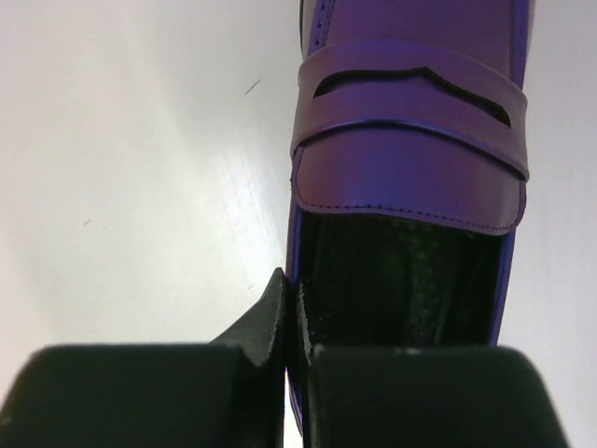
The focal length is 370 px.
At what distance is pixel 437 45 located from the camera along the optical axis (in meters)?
0.114

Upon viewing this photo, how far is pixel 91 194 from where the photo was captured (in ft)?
0.781

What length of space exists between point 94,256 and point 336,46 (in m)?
0.224

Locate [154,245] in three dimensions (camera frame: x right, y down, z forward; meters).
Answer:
(-0.095, 0.013, 0.243)

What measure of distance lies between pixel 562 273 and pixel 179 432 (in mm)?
238

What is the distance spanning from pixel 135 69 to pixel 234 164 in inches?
3.01

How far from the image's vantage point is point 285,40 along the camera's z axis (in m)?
0.187

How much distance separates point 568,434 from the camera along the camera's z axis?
0.785 feet

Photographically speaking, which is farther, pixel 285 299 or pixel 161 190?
pixel 161 190

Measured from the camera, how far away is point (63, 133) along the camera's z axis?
0.742 ft

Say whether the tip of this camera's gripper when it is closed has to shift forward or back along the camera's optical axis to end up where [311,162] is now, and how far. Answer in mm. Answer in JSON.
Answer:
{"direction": "back", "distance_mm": 40}

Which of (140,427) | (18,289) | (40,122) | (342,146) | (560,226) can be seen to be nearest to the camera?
(140,427)

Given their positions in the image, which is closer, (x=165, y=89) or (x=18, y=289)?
(x=165, y=89)

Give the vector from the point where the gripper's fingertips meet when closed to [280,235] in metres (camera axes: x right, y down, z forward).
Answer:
(-0.008, -0.014, 0.076)

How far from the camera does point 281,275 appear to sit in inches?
5.27

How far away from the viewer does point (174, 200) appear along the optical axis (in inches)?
9.03

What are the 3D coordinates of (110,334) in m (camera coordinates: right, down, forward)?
(-0.143, 0.084, 0.278)

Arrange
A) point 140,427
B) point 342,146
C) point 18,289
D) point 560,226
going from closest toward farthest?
1. point 140,427
2. point 342,146
3. point 560,226
4. point 18,289

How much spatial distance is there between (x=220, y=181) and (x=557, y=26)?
18.5 centimetres

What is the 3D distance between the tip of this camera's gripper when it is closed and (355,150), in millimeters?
65

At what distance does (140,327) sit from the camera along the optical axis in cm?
27.0

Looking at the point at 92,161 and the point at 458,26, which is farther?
the point at 92,161

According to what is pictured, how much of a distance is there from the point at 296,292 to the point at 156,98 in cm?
15.5

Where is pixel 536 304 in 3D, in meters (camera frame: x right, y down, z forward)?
(0.142, 0.047, 0.213)

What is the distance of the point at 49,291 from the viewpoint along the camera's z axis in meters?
0.274

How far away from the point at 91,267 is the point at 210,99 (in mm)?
151

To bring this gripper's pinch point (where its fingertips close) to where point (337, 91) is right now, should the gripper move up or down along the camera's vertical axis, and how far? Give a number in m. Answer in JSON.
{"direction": "up", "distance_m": 0.061}
